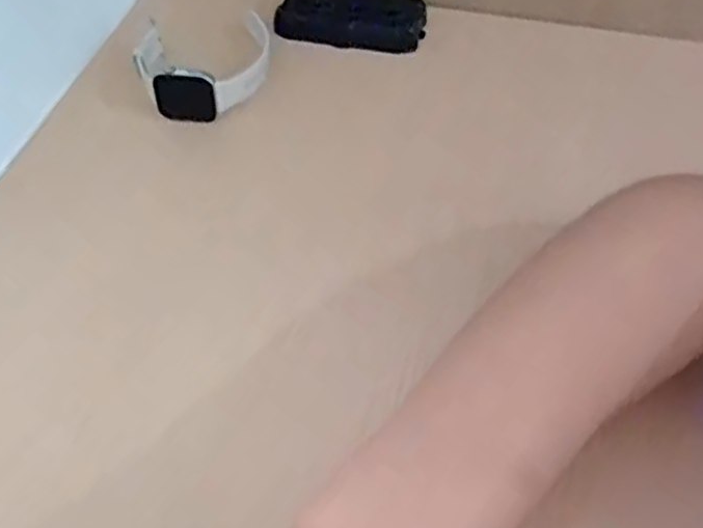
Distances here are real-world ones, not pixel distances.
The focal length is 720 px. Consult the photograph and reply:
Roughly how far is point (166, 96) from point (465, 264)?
226 mm

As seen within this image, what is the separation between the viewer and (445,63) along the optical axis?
0.54 m

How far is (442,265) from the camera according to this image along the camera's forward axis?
43.4 cm

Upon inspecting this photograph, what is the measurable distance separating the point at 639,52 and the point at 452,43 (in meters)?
0.14

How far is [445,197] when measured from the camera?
1.494 ft

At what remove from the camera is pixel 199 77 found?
462 millimetres

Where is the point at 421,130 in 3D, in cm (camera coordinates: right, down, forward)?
(4.8, -9.2, 49.5)

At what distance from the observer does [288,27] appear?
545mm

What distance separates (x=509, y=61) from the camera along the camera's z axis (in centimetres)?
53.6

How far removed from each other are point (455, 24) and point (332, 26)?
0.09m

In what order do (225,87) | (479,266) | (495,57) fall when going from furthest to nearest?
1. (495,57)
2. (225,87)
3. (479,266)

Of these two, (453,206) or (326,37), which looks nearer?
(453,206)

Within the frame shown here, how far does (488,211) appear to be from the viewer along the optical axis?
1.464ft

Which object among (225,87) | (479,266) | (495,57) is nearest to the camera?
(479,266)

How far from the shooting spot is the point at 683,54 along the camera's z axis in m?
0.54

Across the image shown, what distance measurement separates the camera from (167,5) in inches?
22.00

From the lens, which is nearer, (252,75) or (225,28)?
(252,75)

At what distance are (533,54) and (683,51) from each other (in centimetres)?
11.0

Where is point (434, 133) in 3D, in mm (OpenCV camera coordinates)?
(57, -90, 495)

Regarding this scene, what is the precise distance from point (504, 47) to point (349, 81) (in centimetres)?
12.4

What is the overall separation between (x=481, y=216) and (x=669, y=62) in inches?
8.57

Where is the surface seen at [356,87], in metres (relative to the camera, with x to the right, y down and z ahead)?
(0.004, -0.125, 0.509)
